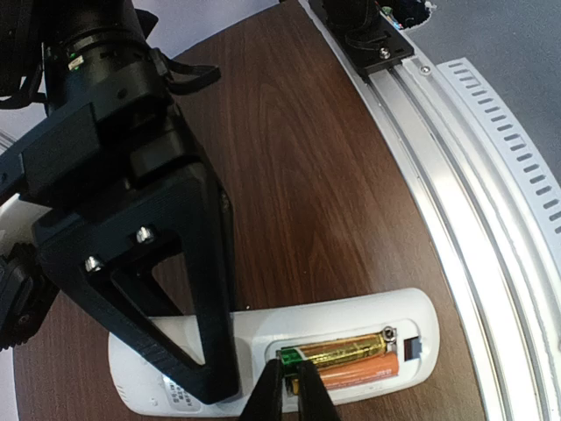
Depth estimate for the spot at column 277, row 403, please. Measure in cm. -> approximately 6.8 centimetres
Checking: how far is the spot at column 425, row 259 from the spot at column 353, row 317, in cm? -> approximately 12.1 centimetres
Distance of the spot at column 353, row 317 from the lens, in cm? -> approximately 10.6 centimetres
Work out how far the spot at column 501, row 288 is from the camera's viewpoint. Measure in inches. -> approximately 6.7 inches
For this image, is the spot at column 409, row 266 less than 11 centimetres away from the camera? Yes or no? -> no
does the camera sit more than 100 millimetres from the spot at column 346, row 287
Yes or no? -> yes
